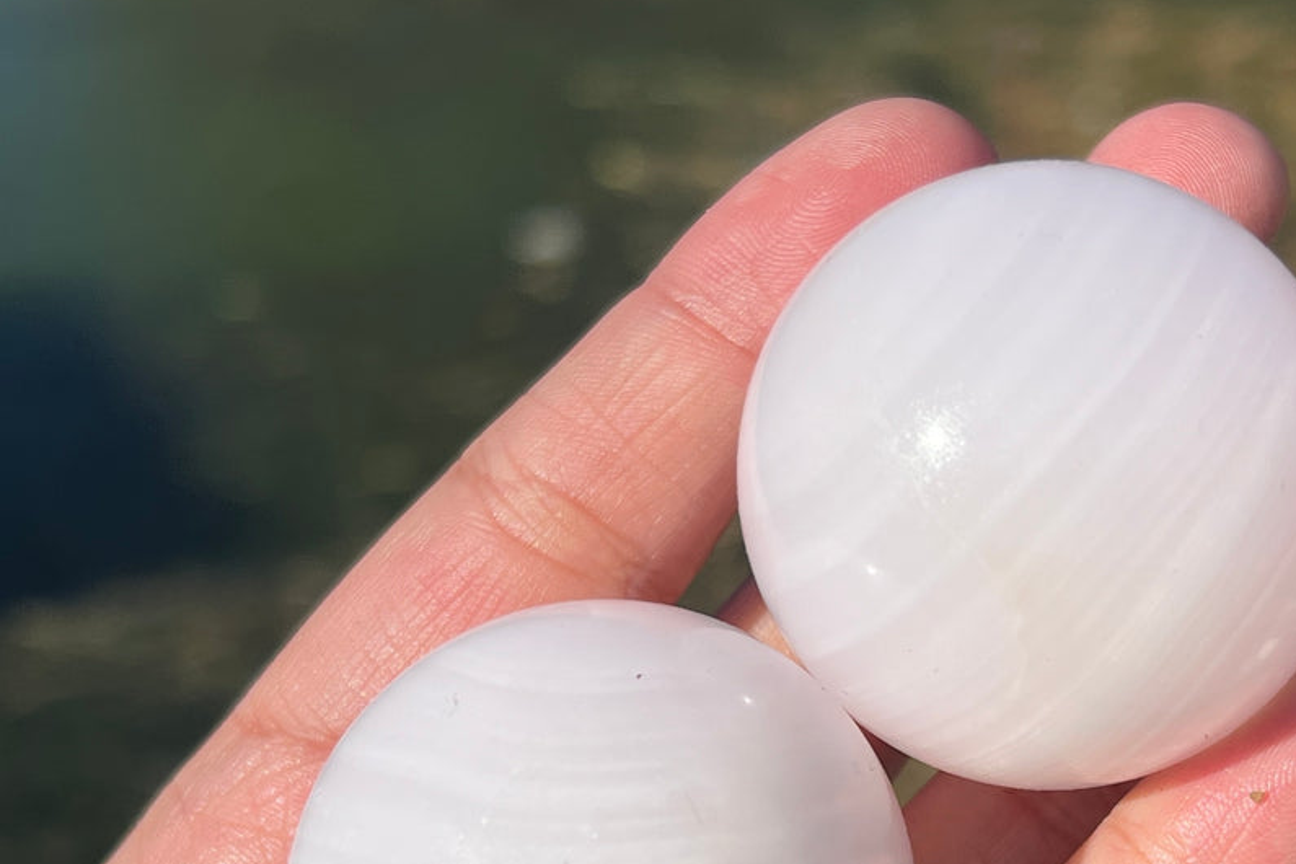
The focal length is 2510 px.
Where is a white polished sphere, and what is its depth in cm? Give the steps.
Pixel: (1052, 471)
Edges: (930, 188), (1168, 763)
Apparent size = sqrt((1168 - 930)^2 + (763 - 188)^2) = 622 px
Physical size: about 4.7 cm
Depth = focal length * physical size / apparent size = 2510 * 4.7 / 622 = 19.0 cm
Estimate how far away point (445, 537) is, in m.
0.230
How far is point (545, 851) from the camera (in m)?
0.175
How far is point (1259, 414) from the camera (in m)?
0.188
